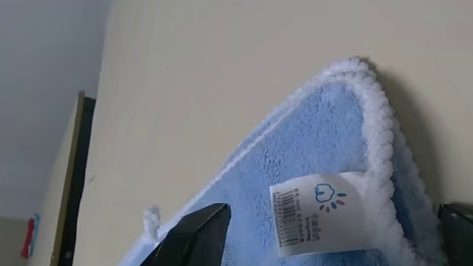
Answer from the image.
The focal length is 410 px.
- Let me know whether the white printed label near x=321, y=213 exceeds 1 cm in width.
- Yes
